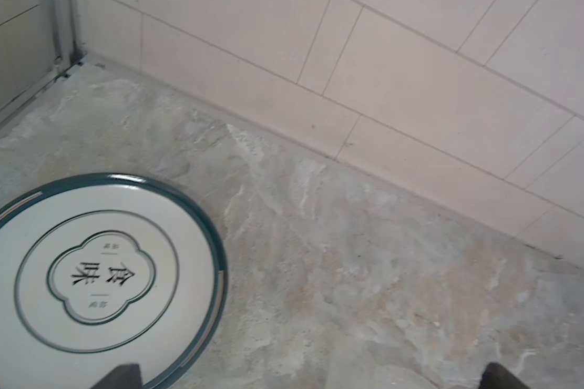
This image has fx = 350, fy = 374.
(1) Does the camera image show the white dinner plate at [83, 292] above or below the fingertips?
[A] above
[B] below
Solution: [A]
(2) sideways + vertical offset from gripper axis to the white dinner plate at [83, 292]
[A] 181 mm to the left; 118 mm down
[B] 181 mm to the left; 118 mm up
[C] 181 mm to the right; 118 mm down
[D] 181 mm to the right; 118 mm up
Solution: [A]
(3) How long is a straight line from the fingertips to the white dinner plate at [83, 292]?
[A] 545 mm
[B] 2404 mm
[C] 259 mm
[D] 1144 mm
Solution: [C]
